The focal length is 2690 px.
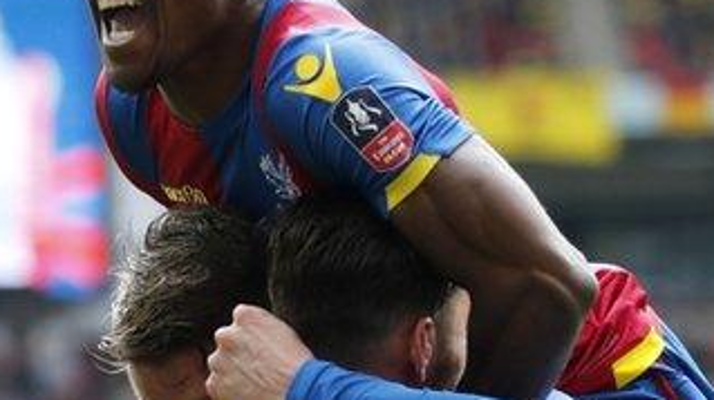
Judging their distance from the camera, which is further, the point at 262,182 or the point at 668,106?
the point at 668,106

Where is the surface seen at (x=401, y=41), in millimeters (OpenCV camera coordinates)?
(437, -1553, 26291)

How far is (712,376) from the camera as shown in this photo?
24024 millimetres

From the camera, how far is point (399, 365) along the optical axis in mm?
3761

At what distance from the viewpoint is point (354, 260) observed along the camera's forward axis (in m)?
3.73

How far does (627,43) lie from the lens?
27.1 meters

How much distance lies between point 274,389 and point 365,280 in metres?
0.20

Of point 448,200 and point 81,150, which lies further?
point 81,150

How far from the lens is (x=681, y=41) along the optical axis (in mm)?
26918

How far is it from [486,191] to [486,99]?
21.2 meters

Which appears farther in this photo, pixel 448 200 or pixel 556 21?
pixel 556 21

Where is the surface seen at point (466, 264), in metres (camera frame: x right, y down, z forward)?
(0.16, 0.10, 3.94)

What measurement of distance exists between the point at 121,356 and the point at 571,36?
23399 millimetres

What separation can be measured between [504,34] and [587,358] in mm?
22431

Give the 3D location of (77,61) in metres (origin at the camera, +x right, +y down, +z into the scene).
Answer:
(-2.50, -1.24, 23.94)

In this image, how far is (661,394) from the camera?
4546mm

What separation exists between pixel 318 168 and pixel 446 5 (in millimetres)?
22743

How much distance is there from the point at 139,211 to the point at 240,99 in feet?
65.2

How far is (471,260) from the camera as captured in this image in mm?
3950

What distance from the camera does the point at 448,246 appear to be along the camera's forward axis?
3932 millimetres

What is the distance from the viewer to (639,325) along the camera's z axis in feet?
15.0
